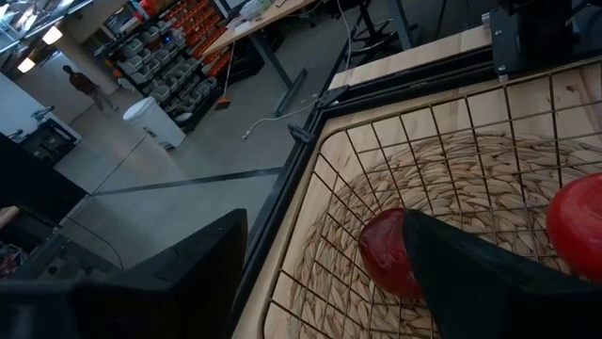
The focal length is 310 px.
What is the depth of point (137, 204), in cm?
304.4
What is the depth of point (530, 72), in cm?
40.8
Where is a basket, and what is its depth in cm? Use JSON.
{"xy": [465, 159], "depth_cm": 37.1}
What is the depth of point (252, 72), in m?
4.07
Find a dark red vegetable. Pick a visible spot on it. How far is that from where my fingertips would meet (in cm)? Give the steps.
Where the fingertips would meet: pixel (331, 225), depth ≈ 11.0 cm
Dark red vegetable: pixel (381, 245), depth ≈ 26.6 cm
Ahead = object depth − fingertip depth = 26.6 − 11.0 = 15.6 cm
Right of the fingertips ≈ 5.8 cm
Down from the fingertips ≈ 4.5 cm
Straight-line distance = √(ahead² + right² + down²) = √(15.6² + 5.8² + 4.5²) = 17.2 cm
